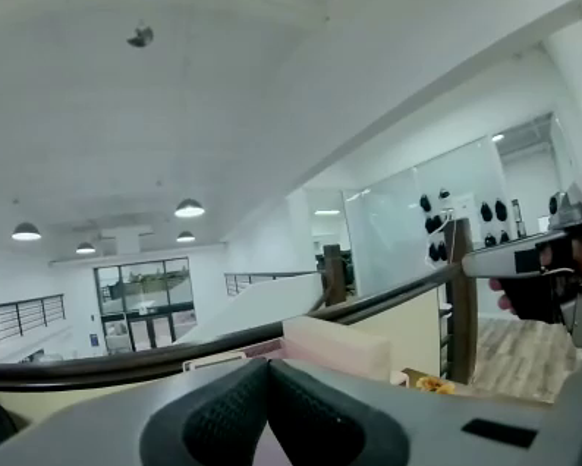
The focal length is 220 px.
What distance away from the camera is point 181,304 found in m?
6.036

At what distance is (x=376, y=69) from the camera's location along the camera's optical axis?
155.5 cm

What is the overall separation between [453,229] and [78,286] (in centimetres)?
879.5

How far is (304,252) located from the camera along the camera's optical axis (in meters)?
3.632

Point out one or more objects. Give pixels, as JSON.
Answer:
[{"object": "folder", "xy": [337, 345]}]

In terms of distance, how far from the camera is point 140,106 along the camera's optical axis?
2.509 metres

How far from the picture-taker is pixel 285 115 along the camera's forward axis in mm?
2786

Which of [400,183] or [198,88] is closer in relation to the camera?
[198,88]

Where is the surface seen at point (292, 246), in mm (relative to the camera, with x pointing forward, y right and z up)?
(3776, 28, -237)

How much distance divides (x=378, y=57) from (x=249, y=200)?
311.8cm

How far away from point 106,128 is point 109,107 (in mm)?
466

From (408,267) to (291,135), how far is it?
9.319 feet

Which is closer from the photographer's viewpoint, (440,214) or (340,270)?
(340,270)

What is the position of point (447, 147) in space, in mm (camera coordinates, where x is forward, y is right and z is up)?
(2863, 2302, 1270)

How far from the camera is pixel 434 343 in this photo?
82.5 cm

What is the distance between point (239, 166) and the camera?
443.0 centimetres

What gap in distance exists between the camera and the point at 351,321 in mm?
632

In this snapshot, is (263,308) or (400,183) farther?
(400,183)
